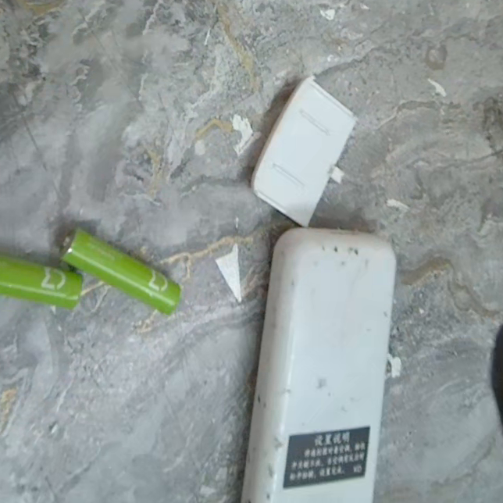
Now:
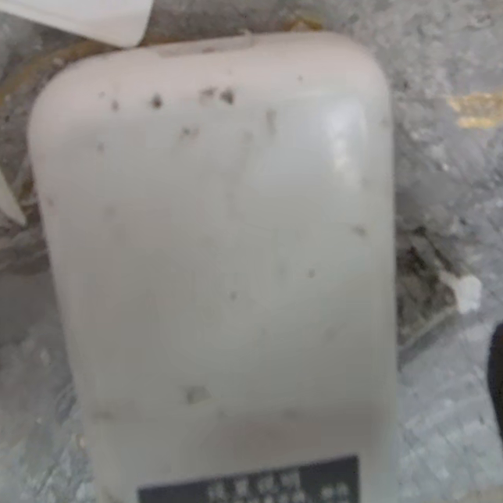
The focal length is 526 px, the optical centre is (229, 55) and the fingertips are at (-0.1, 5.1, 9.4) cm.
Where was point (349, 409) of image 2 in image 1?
[372, 401]
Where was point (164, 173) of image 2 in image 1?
[332, 279]
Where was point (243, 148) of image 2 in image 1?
[357, 273]
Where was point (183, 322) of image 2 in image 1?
[324, 347]
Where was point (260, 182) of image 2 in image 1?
[359, 289]
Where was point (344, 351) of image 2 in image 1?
[373, 370]
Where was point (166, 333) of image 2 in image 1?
[318, 351]
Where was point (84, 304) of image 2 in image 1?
[297, 333]
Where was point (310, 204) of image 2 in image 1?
[372, 301]
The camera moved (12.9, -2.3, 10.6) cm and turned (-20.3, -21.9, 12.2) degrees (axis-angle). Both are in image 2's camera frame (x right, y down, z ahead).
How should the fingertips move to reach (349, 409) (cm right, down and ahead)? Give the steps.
Match in image 1: (372, 401)
Lens distortion: small
Corrected for the turn = (372, 401) rotated by (20.3, 21.9, -12.2) degrees = (642, 160)
Disparity in x = 642 − 349 = 293 px
Pixels from centre = 642 − 229 = 413 px
Depth = (focal length × move right − pixels from centre × move ahead) / disparity = (526 × 12.9 − 413 × 10.6) / 293 = (6785.4 − 4377.8) / 293 = 2407.6 / 293 = 8.2 cm
Right of the camera ≈ 1.9 cm
Down from the camera ≈ 5.2 cm
From the fingertips = (right, down, depth) − fingertips = (1.9, 5.2, 8.2) − (-0.1, 5.1, 9.4) = (2.0, 0.1, -1.2) cm
Between the fingers? yes
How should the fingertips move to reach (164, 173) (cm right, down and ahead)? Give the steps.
Match in image 1: (332, 279)
Lens distortion: small
Corrected for the turn = (332, 279) rotated by (20.3, 21.9, -12.2) degrees = (584, 48)
Disparity in x = 584 − 164 = 420 px
Pixels from centre = 584 − 229 = 355 px
Depth = (focal length × move right − pixels from centre × move ahead) / disparity = (526 × 12.9 − 355 × 10.6) / 420 = (6785.4 − 3763) / 420 = 3022.4 / 420 = 7.2 cm
Right of the camera = (x − centre x) × depth / focal length = (164 − 229) × 7.2 / 526 = -0.9 cm
Down from the camera = (y − centre y) × depth / focal length = (173 − 55) × 7.2 / 526 = 1.6 cm
From the fingertips = (right, down, depth) − fingertips = (-0.9, 1.6, 7.2) − (-0.1, 5.1, 9.4) = (-0.8, -3.5, -2.2) cm
Between the fingers? no
